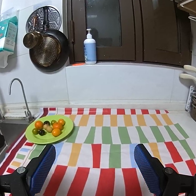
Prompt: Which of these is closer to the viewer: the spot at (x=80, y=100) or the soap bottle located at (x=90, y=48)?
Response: soap bottle located at (x=90, y=48)

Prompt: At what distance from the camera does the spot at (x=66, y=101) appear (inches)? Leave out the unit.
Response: 26

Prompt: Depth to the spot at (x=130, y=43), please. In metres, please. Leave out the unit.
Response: 0.61

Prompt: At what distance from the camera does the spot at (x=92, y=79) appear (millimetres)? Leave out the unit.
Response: 620

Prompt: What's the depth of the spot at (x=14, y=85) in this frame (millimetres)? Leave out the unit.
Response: 641

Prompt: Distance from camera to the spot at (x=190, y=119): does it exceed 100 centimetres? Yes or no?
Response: No

